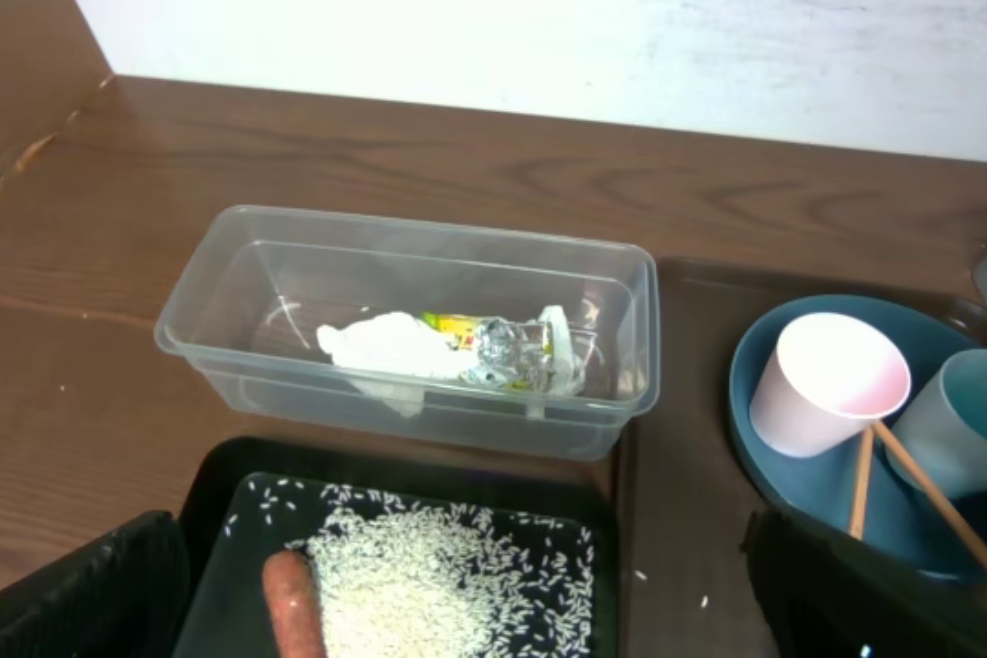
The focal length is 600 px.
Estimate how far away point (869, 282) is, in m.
0.51
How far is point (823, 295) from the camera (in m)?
0.49
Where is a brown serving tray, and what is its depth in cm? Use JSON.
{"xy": [688, 496], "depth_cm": 40.3}
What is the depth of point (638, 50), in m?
0.58
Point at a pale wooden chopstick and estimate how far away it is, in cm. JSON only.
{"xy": [911, 465], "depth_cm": 37.1}
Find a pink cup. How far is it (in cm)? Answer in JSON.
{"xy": [834, 382], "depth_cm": 39.0}
